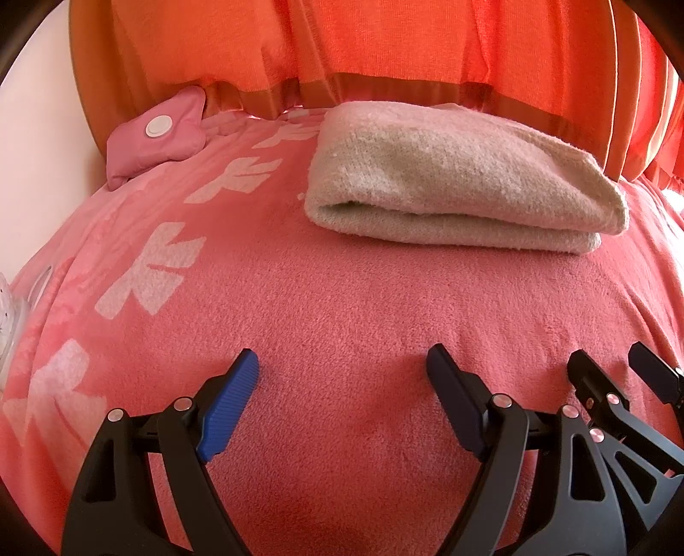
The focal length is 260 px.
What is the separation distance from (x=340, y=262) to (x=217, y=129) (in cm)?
44.3

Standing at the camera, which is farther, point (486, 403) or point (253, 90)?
point (253, 90)

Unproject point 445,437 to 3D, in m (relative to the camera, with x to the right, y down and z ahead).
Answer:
(0.040, 0.061, 0.084)

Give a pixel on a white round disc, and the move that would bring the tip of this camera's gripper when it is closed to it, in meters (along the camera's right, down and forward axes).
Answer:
(157, 128), offset (-0.331, -0.309, 0.193)

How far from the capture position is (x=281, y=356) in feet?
0.378

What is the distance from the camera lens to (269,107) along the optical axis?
0.410m

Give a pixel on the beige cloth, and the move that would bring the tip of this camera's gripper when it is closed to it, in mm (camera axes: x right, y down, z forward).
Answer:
(462, 180), offset (61, -86, -13)

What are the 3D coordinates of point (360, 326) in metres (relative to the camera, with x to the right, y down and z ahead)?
(0.008, 0.022, 0.123)

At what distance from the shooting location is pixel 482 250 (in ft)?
0.486

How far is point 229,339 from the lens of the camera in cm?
12.3

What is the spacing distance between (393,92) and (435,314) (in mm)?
463

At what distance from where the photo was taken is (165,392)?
100 millimetres

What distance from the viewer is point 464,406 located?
6.9 cm

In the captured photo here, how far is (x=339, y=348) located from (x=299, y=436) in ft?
0.143

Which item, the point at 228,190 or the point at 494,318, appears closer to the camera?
the point at 494,318

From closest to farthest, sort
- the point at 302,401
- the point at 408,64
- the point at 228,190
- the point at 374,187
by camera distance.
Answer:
1. the point at 302,401
2. the point at 374,187
3. the point at 228,190
4. the point at 408,64

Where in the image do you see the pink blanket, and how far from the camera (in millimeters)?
(342,308), 132 millimeters

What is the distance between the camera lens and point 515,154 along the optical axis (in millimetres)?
118

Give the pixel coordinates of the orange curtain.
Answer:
(384, 46)

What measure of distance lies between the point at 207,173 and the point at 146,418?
336 mm

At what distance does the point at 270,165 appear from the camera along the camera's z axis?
29.5 cm
